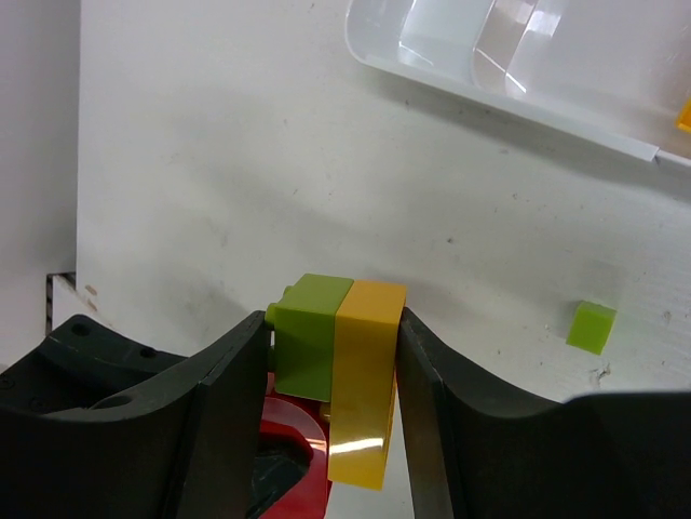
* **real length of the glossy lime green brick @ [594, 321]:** 2 centimeters.
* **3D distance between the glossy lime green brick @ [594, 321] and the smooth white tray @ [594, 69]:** 10 centimeters.
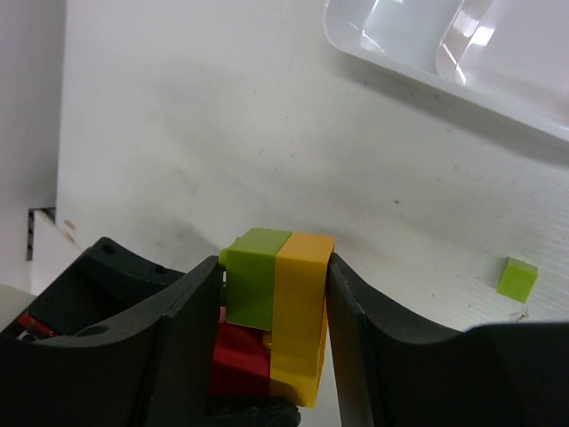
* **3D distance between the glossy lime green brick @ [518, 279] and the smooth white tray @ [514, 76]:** 10 centimeters.
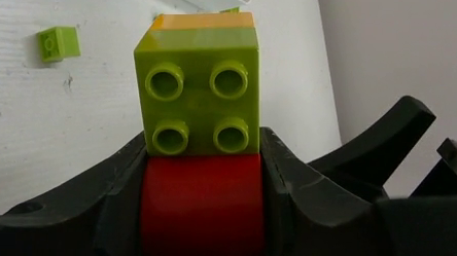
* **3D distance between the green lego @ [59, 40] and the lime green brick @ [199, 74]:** 13 centimeters.
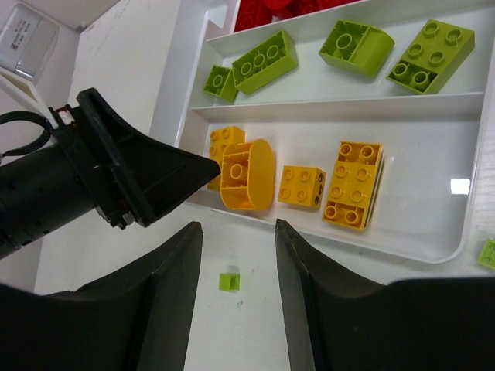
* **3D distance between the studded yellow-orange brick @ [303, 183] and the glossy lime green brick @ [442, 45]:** 13 centimeters.
